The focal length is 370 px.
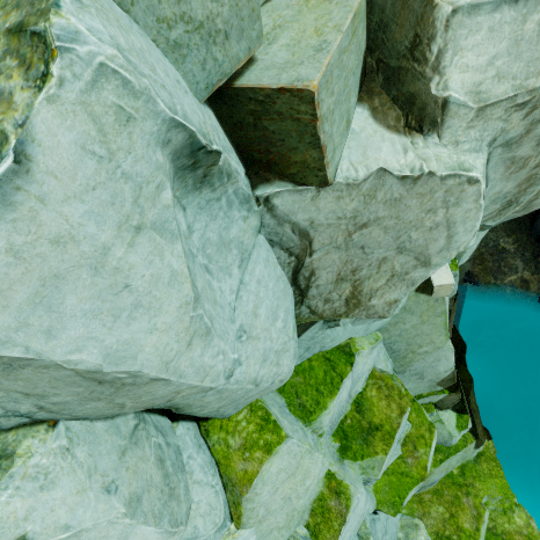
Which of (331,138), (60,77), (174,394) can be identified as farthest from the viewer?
(331,138)

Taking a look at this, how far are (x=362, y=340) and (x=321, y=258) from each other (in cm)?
340

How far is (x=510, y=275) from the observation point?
1455 centimetres

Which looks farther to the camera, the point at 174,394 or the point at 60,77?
the point at 174,394

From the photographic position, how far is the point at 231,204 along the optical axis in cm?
250

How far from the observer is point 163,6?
1728 mm

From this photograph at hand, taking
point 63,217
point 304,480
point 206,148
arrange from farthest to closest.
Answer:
1. point 304,480
2. point 206,148
3. point 63,217

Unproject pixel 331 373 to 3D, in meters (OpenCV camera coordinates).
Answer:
(0.96, 1.61, 5.54)

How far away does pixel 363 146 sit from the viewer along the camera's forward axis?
8.81 feet

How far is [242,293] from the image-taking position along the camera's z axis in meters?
2.80

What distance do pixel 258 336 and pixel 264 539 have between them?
3.24m

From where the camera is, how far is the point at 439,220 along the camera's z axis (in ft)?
9.10

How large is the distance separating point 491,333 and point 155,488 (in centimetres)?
1508

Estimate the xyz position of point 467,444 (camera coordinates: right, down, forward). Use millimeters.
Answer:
(5063, 4470, 8868)

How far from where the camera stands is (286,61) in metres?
2.24

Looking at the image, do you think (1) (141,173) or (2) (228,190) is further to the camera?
(2) (228,190)

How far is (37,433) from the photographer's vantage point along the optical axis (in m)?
1.91

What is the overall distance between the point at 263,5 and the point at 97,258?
235 cm

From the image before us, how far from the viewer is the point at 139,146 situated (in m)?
1.31

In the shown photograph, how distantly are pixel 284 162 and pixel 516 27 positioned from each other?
61.2 inches

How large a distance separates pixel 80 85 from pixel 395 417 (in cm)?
619

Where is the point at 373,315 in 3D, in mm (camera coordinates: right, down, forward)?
(1095, 490, 3807)

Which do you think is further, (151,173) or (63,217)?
(151,173)
